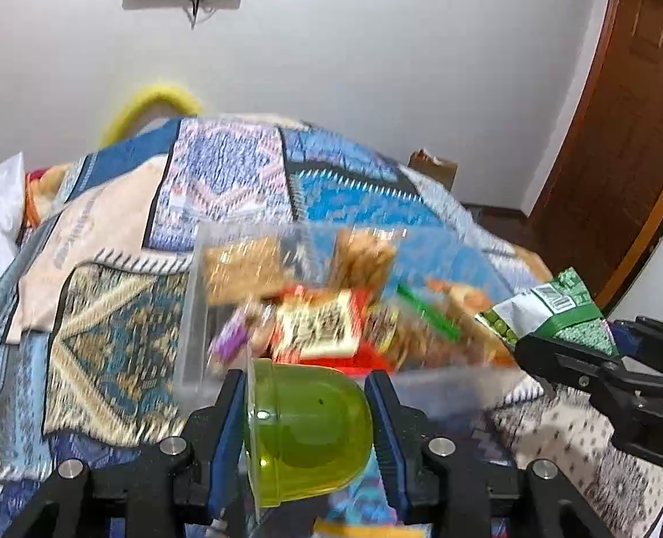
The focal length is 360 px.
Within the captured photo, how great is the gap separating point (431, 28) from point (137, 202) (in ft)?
4.671

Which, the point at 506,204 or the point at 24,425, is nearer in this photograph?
the point at 24,425

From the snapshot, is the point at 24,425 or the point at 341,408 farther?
the point at 24,425

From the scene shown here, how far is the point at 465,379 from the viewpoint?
20.9 centimetres

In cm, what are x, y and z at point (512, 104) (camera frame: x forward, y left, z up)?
(156.9, -97.0, 88.1)

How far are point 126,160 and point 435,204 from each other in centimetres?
51.8

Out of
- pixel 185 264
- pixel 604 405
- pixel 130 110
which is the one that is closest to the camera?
pixel 604 405

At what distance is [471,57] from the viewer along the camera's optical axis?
1342 millimetres

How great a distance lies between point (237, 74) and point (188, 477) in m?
1.354

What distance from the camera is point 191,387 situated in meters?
0.168

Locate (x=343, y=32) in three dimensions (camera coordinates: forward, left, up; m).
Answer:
(1.143, -0.058, 0.907)

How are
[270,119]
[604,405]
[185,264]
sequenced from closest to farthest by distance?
[604,405] < [185,264] < [270,119]

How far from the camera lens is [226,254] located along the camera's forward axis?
0.227 meters

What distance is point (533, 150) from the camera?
71.95 inches

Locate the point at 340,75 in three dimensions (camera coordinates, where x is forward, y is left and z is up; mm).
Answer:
(1265, -46, 772)

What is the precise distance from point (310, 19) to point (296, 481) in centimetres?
139.6

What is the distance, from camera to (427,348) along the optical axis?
0.814 ft

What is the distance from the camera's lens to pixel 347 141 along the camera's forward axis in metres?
0.639

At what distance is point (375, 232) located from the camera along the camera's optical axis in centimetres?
30.2

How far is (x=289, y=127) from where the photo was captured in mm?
589

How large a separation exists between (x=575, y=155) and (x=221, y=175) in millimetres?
2083

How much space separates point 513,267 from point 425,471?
1.533 ft

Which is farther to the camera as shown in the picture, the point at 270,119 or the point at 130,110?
the point at 130,110
